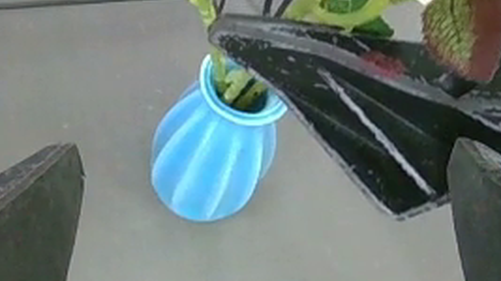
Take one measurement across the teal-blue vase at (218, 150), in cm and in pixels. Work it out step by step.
Physical size ≈ 5.4 cm
Edges: (163, 120), (264, 175)
Apparent size = √((264 - 163)² + (175 - 120)²) = 115 px
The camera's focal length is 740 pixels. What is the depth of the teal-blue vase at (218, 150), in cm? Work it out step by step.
Depth = focal length · physical size / apparent size = 740 · 5.4 / 115 = 34.7 cm
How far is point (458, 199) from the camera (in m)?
0.14
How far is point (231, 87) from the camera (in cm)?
29.4
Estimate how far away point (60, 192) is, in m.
0.14
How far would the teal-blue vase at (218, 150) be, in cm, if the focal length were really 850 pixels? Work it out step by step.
Depth = focal length · physical size / apparent size = 850 · 5.4 / 115 = 39.9 cm
